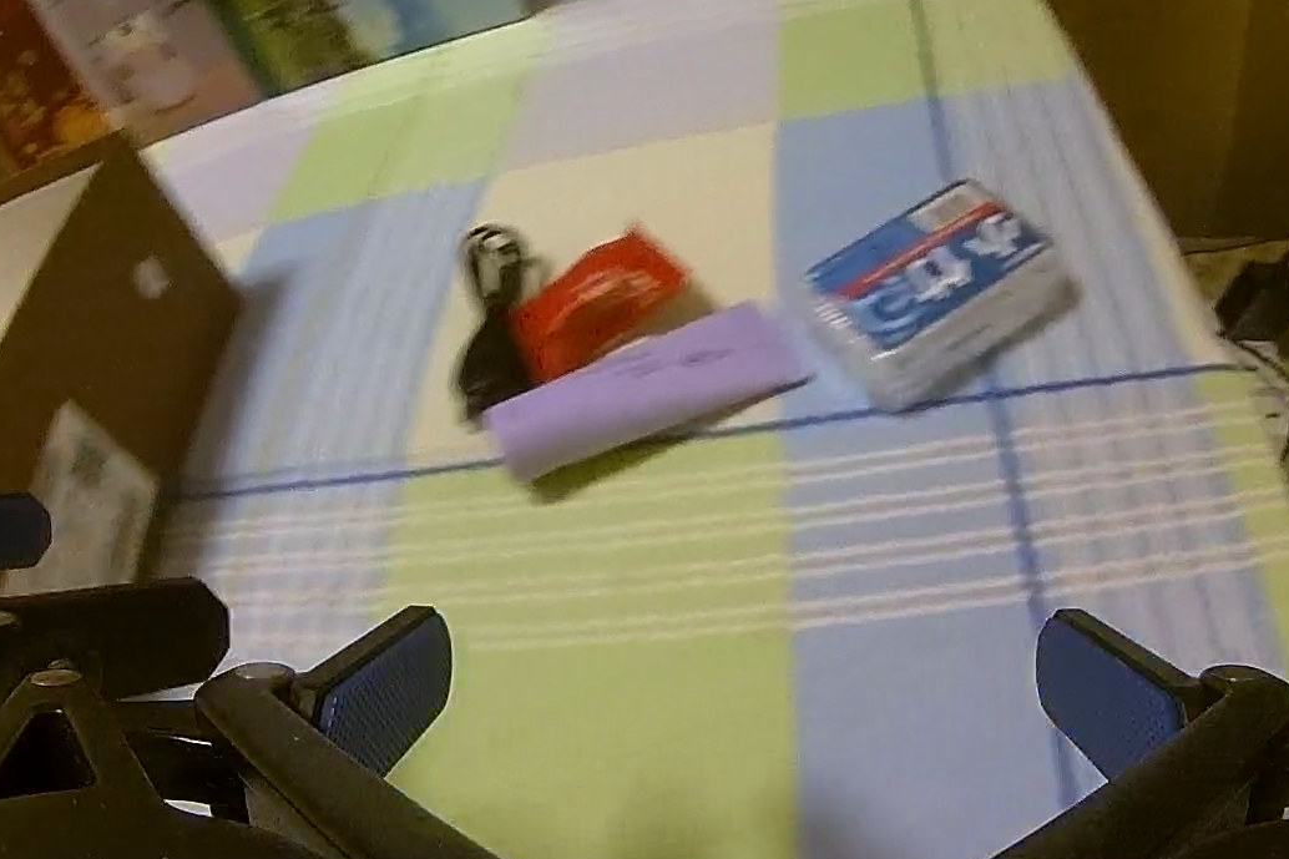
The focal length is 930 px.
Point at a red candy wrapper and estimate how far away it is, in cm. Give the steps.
Pixel: (611, 293)
Edges: (523, 351), (668, 254)
Size in pixels = √((668 - 523)² + (351 - 254)²) = 174 px
Physical size ≈ 6.7 cm
Distance = focal length · physical size / size in pixels = 930 · 6.7 / 174 = 35.8 cm
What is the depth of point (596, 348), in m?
0.357
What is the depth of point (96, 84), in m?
0.528
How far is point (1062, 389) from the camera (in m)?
0.315
